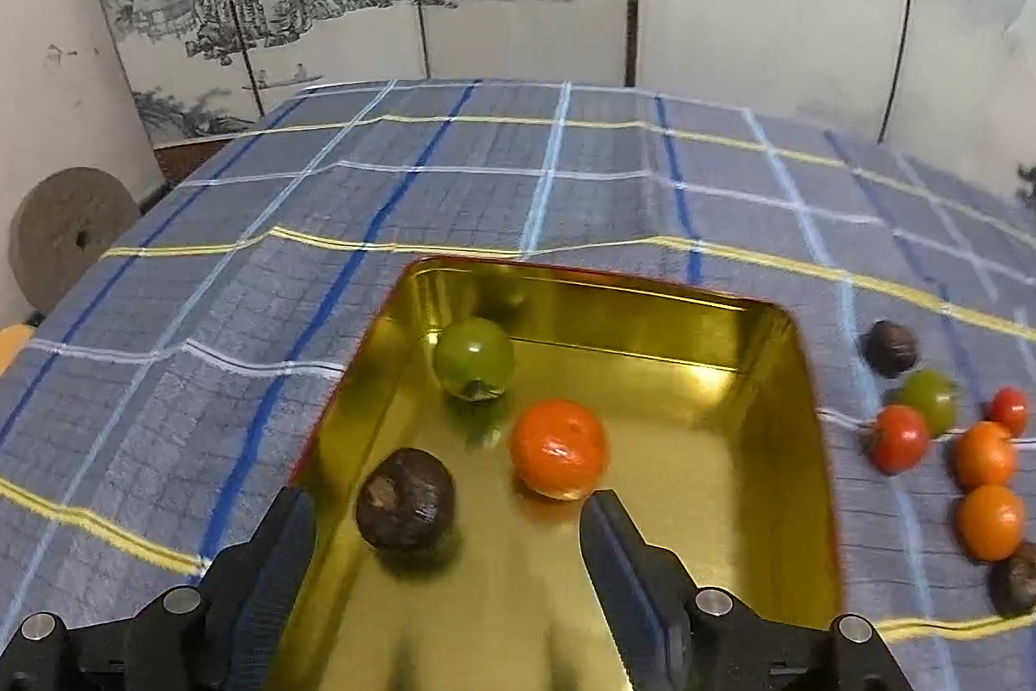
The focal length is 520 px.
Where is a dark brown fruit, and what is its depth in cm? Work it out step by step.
Position in the image: (406, 502)
Endpoints: (368, 543), (444, 466)
Span in the image = sqrt((444 - 368)^2 + (543 - 466)^2) = 108 px
True span: about 3.9 cm
Depth = focal length * true span / span in the image = 520 * 3.9 / 108 = 18.8 cm
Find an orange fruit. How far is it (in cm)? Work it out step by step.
Position in the image: (560, 449)
Endpoints: (558, 398), (558, 503)
Span in the image = 503 - 398 = 105 px
True span: about 3.9 cm
Depth = focal length * true span / span in the image = 520 * 3.9 / 105 = 19.3 cm
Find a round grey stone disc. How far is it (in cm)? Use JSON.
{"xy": [71, 233], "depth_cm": 119.3}
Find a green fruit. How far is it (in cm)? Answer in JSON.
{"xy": [473, 358], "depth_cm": 21.5}
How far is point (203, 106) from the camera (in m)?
1.278
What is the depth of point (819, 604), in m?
0.120
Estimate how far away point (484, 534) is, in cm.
19.3
